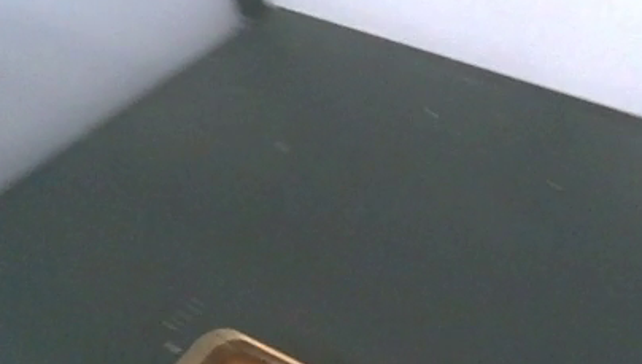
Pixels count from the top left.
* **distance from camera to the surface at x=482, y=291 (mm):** 486
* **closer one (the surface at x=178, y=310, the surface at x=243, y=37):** surface at x=178, y=310
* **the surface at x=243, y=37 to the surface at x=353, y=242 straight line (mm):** 367
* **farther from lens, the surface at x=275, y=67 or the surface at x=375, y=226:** surface at x=275, y=67
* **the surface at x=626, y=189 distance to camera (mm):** 536
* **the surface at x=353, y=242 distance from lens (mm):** 543
